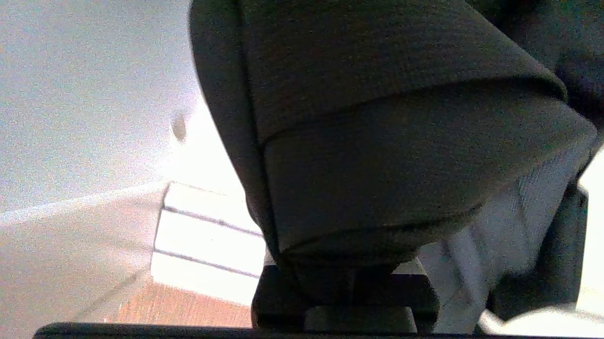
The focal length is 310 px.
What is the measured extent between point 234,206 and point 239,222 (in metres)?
0.015

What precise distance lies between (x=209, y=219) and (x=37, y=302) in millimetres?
139

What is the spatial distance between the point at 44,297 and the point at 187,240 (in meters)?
0.128

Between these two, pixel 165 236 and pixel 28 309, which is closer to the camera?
pixel 28 309

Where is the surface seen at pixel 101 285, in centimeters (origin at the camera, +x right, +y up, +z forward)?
(-12.7, -7.0, 19.0)

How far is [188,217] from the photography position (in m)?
0.274

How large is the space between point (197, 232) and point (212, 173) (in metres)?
0.055

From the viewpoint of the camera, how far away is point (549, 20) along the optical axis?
195 mm

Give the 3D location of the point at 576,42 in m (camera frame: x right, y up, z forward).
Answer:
(0.174, 0.084, 0.192)

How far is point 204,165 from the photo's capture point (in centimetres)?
26.9

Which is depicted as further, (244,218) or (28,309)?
(244,218)

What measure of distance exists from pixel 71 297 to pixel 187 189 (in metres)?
0.123

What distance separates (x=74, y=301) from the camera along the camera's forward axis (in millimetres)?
168

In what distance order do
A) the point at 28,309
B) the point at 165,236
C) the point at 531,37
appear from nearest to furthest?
1. the point at 28,309
2. the point at 531,37
3. the point at 165,236

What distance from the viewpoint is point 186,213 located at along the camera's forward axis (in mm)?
273

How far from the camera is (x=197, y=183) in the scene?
10.79 inches

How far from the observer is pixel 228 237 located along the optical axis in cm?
27.7

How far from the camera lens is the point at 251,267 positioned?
280mm

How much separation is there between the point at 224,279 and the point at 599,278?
0.348m

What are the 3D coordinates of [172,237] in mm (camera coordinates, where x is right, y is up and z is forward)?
(-116, -56, 272)

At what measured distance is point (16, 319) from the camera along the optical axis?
5.32 inches

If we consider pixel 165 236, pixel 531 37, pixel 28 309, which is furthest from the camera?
pixel 165 236
